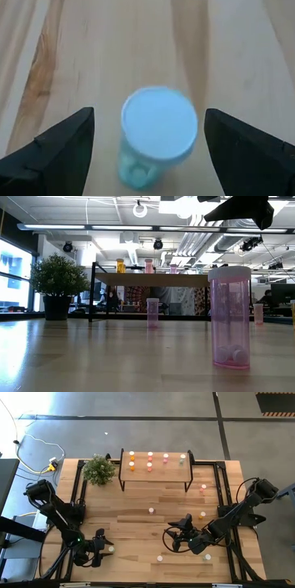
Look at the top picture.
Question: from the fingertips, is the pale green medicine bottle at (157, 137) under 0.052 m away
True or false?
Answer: true

